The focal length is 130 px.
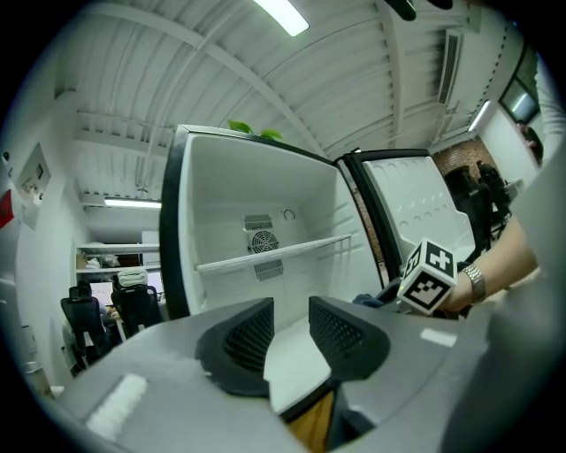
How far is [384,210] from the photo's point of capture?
11.58 inches

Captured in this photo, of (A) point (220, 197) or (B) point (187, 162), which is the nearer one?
(B) point (187, 162)

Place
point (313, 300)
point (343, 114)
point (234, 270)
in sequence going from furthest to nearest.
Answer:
point (343, 114)
point (234, 270)
point (313, 300)

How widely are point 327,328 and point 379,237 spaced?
0.298 metres

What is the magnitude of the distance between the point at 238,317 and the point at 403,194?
47.3 cm

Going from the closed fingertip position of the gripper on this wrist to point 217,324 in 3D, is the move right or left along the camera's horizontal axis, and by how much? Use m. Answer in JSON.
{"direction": "left", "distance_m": 0.049}

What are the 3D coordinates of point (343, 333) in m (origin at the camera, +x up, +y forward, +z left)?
(-0.065, 0.068, -0.035)

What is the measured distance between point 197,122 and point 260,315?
227.2cm

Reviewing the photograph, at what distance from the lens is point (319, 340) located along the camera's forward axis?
0.091 metres

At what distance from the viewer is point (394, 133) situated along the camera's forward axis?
80.69 inches

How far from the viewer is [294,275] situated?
0.415m

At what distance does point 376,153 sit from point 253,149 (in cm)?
36.0

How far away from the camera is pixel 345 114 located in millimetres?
1703

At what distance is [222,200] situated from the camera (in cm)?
34.4

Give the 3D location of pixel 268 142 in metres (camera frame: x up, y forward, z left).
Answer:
(0.174, 0.236, 0.038)

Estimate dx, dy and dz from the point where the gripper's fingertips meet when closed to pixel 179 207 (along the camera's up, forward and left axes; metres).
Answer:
(0.079, 0.012, 0.128)

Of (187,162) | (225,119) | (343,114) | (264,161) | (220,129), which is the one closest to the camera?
(187,162)

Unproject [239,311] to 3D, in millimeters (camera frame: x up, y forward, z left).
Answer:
(-57, 82, 34)

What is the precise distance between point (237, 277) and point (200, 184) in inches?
9.43

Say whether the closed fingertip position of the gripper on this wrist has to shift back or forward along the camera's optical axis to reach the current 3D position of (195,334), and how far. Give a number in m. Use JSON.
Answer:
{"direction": "back", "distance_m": 0.061}

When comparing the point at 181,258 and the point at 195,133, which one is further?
the point at 195,133

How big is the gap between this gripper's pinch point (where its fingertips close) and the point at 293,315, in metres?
0.327

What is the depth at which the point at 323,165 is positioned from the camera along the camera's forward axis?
0.330 meters

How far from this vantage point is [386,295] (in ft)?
0.788

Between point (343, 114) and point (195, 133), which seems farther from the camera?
point (343, 114)

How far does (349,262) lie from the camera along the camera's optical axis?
0.359 m

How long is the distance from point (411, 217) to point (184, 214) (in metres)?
0.498
